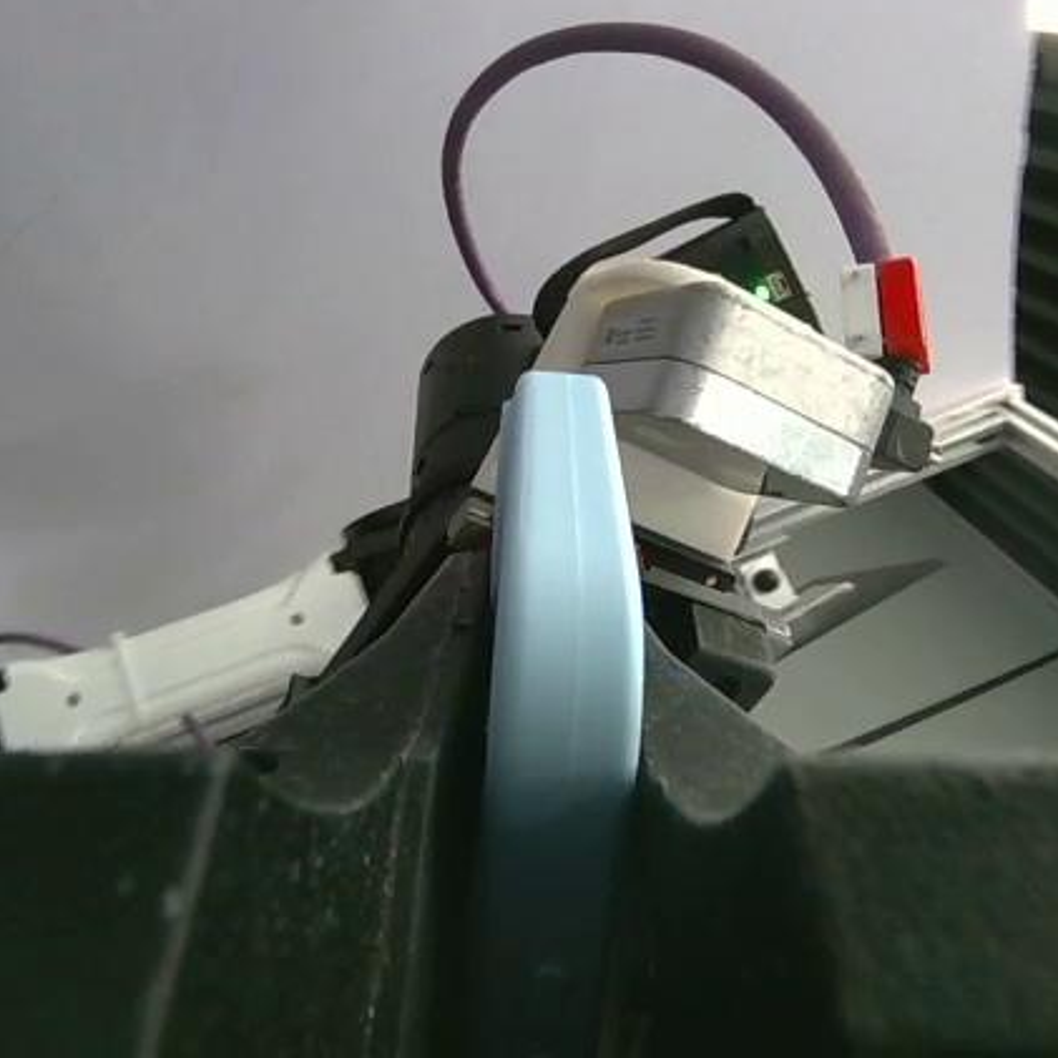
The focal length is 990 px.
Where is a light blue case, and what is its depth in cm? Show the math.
Pixel: (569, 599)
Endpoints: (490, 713), (643, 719)
Span in pixels = sqrt((643 - 490)^2 + (719 - 713)^2) = 153 px
Physical span ≈ 1.3 cm
Depth = focal length * physical span / span in pixels = 990 * 1.3 / 153 = 8.4 cm
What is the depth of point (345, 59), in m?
0.65
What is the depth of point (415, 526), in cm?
24.1
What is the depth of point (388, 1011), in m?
0.06
